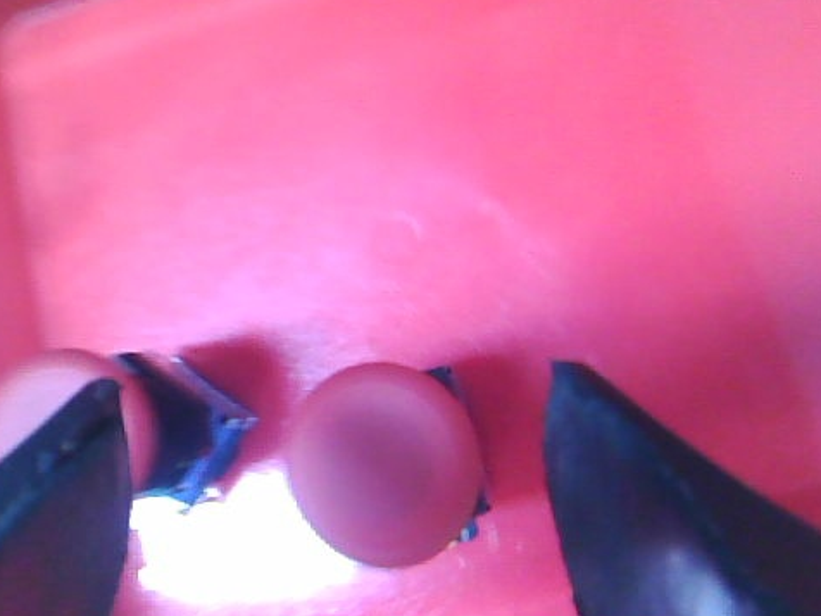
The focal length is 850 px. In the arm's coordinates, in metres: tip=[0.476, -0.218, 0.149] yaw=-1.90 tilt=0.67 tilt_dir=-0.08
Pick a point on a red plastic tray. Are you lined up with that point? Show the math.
Red plastic tray: pixel (290, 111)
Spot straight below the gripper: (395, 442)
Error right in the image ≈ -0.038 m
Error up in the image ≈ 0.100 m
Image right, in the arm's axes = (cos(yaw), sin(yaw)) = (cos(-1.90), sin(-1.90)) = (-0.323, -0.946)
Image up, in the arm's axes = (-sin(yaw), cos(yaw)) = (0.946, -0.323)
Move = error right * image right + error up * image up = -0.038 * (-0.323, -0.946) + 0.100 * (0.946, -0.323) = (0.107, 0.004) m
Goal = tip + move = (0.476, -0.218) + (0.107, 0.004) = (0.583, -0.214) m
Distance to move = sqrt(0.107^2 + 0.004^2) = 0.107 m
Lined up (within 0.02 m)? 0.107 >= 0.02, so no
